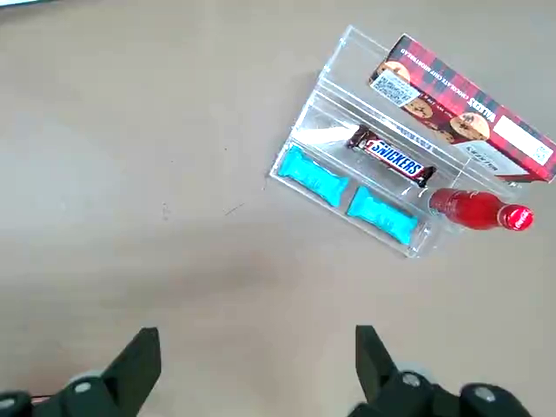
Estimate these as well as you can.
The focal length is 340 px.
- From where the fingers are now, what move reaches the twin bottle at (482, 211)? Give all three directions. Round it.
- right: 26 centimeters, up: 2 centimeters, forward: 27 centimeters
